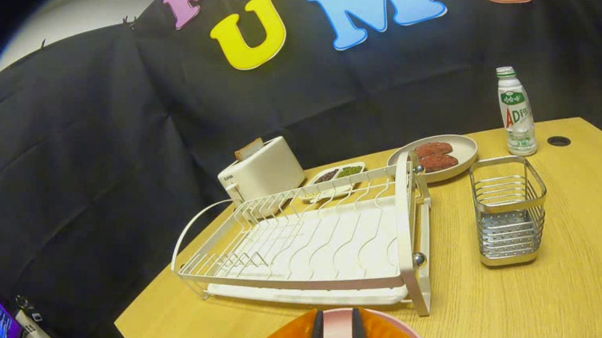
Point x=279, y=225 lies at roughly 20.9 in from the camera.
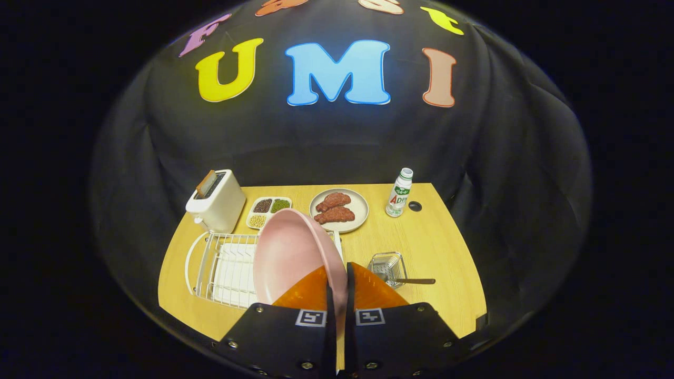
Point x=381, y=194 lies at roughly 26.3 in from the camera.
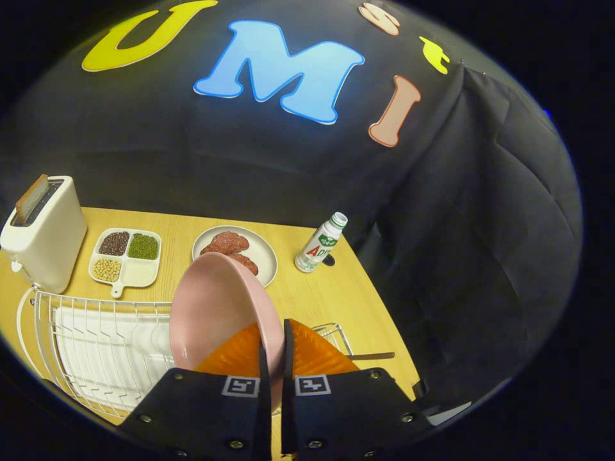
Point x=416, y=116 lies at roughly 21.6 in from the camera.
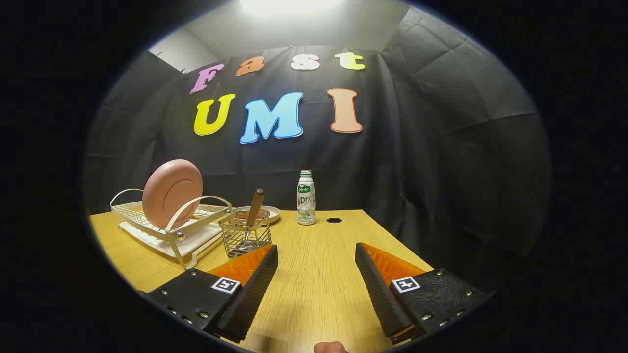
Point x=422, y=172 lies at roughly 23.8 in from the camera.
